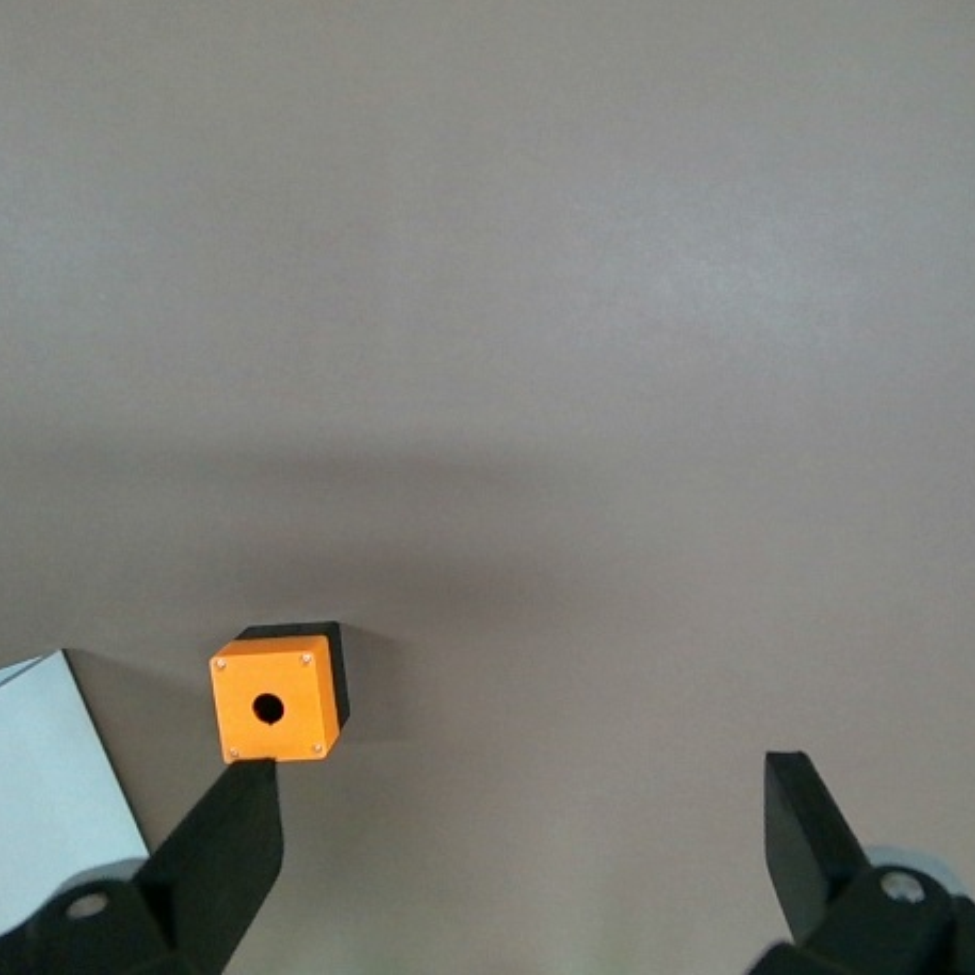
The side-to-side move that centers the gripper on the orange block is 19 centimeters left.
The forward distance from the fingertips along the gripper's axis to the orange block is 38 centimeters.
